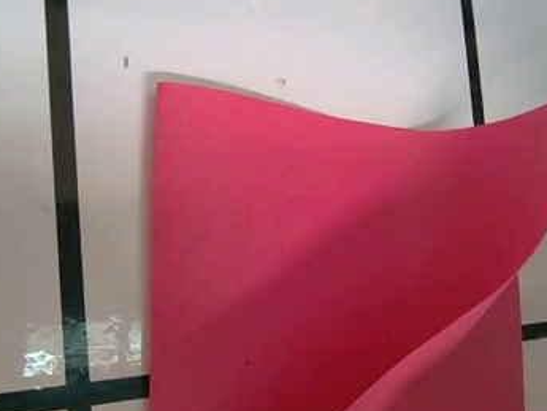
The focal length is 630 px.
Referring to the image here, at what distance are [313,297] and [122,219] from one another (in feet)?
0.134

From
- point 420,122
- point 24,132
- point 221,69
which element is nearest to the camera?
point 24,132

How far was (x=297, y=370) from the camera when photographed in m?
0.121

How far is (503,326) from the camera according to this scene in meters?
0.149

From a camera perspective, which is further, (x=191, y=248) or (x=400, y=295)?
(x=400, y=295)

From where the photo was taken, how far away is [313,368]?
122mm

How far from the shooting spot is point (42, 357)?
0.327ft

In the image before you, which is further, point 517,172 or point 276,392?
point 517,172

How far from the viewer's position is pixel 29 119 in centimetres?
10.5

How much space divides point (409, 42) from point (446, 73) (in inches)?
0.49

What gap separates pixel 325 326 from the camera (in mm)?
125

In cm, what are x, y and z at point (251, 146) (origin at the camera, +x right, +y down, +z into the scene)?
(-0.4, -1.1, 12.4)

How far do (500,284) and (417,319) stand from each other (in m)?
0.027

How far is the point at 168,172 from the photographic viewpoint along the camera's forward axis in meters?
0.116

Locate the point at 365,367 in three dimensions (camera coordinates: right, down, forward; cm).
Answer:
(1.9, 3.4, 12.9)

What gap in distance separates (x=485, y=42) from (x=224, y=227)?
0.089 m

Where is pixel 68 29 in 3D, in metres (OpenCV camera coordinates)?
(-0.036, -0.031, 0.111)

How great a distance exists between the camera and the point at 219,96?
0.404ft

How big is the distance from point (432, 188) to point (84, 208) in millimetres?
78

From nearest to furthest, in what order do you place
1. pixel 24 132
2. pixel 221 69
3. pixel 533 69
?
pixel 24 132 → pixel 221 69 → pixel 533 69

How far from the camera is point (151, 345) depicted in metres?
0.109
